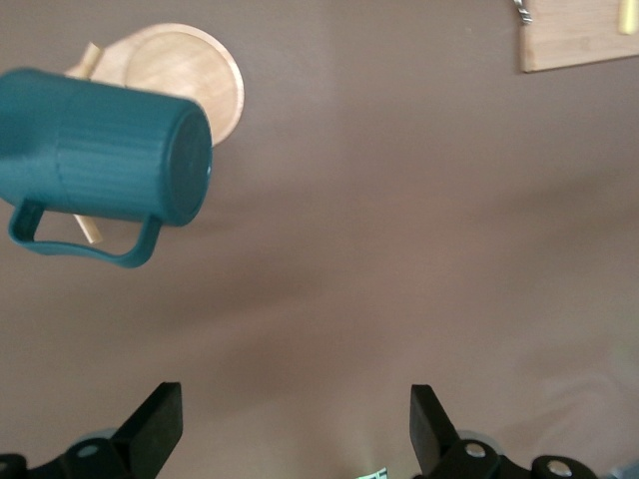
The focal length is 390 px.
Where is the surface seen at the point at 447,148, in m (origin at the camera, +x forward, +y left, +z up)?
(0.554, -0.180, 0.137)

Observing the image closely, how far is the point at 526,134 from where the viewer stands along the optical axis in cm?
58.6

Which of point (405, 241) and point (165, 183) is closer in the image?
point (165, 183)

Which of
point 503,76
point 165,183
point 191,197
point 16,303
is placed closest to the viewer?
point 165,183

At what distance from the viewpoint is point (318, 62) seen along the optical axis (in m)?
0.474

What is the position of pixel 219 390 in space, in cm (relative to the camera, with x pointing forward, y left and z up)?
(54.9, 14.7, -21.0)

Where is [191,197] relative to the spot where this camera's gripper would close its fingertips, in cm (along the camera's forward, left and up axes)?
(6.9, 6.9, 9.1)

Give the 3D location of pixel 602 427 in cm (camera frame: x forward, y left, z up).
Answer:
(82.9, -60.4, -39.7)

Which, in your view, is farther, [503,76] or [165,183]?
[503,76]

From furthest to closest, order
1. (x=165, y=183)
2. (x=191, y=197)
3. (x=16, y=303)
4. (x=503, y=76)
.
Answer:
(x=503, y=76)
(x=16, y=303)
(x=191, y=197)
(x=165, y=183)

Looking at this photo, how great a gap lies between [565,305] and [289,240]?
53.6cm

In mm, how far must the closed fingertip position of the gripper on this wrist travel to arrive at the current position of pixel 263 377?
428

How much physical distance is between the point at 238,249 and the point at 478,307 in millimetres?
409

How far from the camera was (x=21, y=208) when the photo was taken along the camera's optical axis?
0.211 meters

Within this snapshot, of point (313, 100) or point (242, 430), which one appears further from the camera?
point (242, 430)

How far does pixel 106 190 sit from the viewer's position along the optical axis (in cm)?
20.3

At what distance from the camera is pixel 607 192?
662mm

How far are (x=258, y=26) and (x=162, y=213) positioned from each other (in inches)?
13.04

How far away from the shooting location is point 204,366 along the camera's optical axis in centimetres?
53.4

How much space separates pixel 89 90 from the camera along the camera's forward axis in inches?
8.03

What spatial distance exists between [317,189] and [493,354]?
0.445 metres

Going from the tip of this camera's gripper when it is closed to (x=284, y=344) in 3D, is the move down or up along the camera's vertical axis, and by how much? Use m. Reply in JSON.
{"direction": "down", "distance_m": 0.084}

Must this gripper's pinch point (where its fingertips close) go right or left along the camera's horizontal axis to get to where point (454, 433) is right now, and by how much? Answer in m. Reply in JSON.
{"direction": "right", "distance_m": 0.050}

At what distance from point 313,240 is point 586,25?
1.628ft

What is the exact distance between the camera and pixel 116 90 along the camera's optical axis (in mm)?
209

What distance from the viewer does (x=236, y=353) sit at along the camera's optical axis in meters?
0.542

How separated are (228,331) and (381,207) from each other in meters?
0.275
